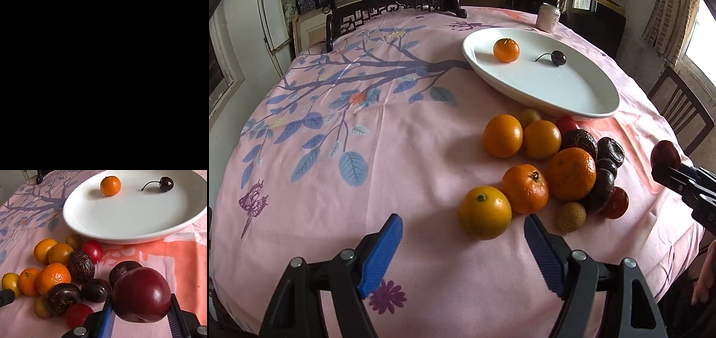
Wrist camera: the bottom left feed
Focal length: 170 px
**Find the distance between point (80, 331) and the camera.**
approximately 7.8 centimetres

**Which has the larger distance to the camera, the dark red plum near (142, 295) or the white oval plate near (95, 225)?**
the white oval plate

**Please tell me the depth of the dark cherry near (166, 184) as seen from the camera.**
approximately 27.0 centimetres

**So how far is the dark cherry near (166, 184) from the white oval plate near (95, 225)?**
approximately 14.5 centimetres

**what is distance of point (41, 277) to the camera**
approximately 18.4 centimetres

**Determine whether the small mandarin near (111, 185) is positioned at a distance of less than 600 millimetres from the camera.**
yes

